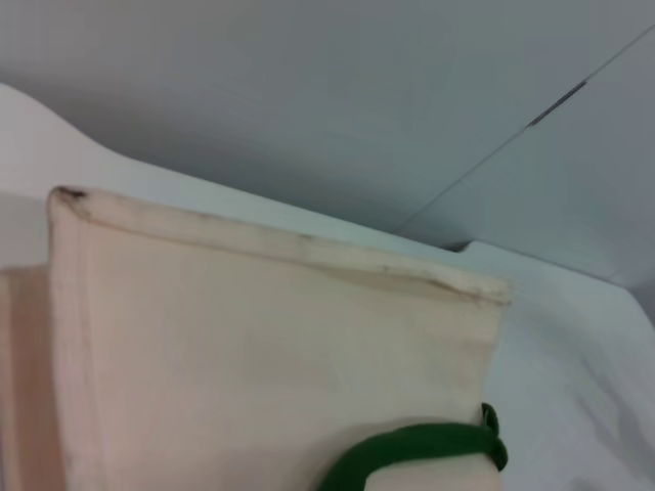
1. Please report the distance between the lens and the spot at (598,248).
About 25.3 inches.
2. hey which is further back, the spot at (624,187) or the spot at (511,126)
The spot at (624,187).
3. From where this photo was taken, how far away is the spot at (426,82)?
About 15.3 inches.
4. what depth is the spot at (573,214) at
About 22.4 inches.
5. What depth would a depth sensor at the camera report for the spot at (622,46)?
About 15.6 inches.
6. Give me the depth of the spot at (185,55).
About 13.7 inches.
